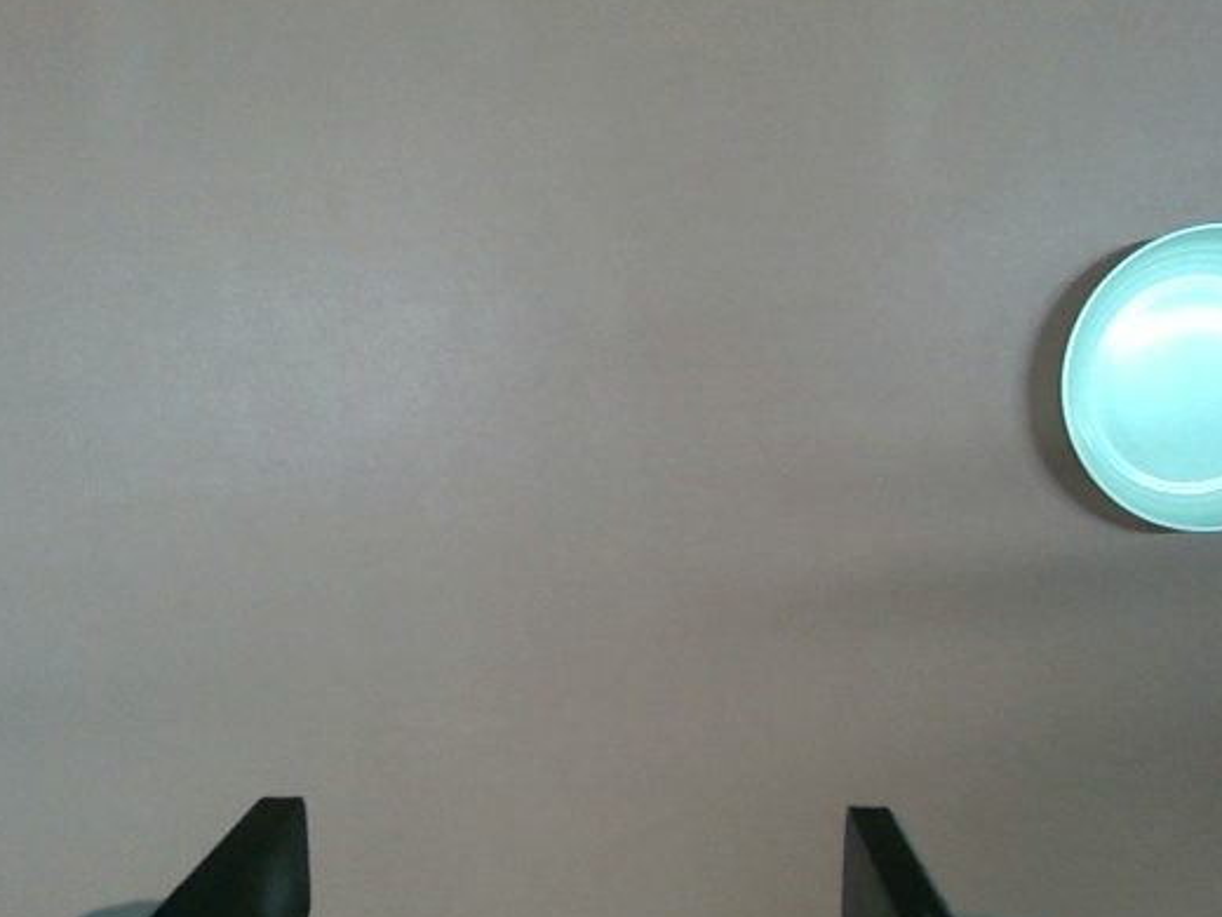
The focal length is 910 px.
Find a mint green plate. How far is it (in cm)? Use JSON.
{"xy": [1216, 377], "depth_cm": 60.3}
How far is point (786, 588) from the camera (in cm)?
63.1
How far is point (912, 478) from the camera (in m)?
0.621
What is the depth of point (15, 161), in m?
0.606
